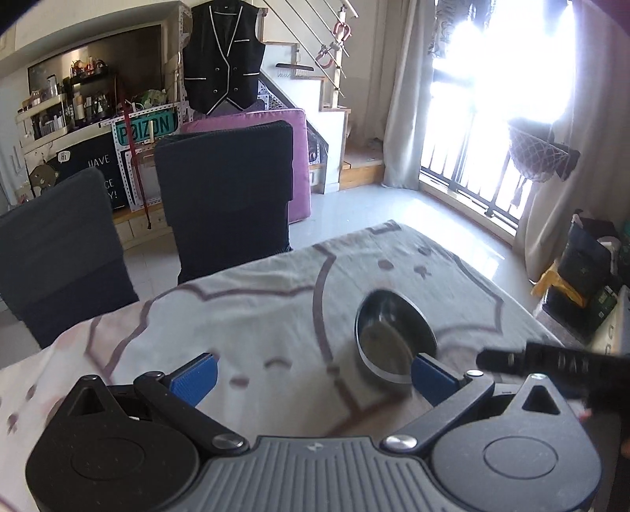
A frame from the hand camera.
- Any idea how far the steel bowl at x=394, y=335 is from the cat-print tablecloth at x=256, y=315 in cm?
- Around 16 cm.
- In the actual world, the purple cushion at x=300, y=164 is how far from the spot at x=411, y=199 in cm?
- Around 113 cm.
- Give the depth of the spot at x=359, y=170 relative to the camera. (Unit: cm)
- Around 237 cm.
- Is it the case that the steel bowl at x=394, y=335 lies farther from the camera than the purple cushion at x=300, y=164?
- Nope.
